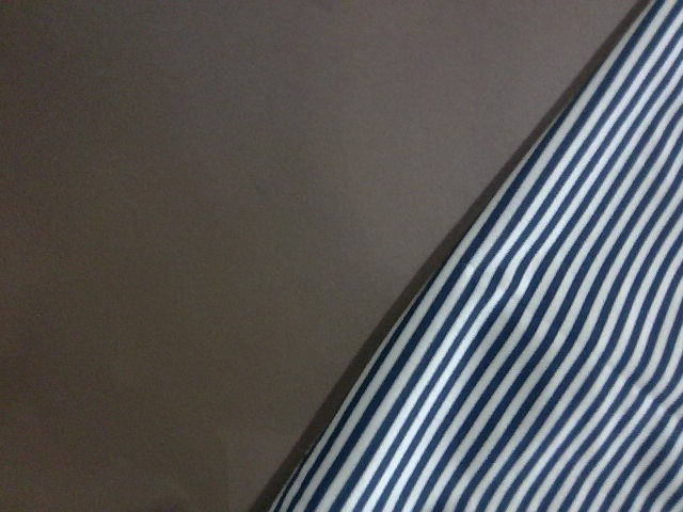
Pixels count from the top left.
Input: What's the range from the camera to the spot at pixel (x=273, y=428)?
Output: 6.3 inches, roughly.
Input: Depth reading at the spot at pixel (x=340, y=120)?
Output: Approximately 6.6 inches.
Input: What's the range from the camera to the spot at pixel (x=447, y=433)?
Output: Close to 6.5 inches.
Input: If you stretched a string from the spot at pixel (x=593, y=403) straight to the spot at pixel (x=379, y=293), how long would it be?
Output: My estimate is 3.2 inches.
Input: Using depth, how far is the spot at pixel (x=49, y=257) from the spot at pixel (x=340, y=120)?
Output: 4.1 inches
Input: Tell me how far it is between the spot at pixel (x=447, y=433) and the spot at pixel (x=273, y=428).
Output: I'd say 2.3 inches.
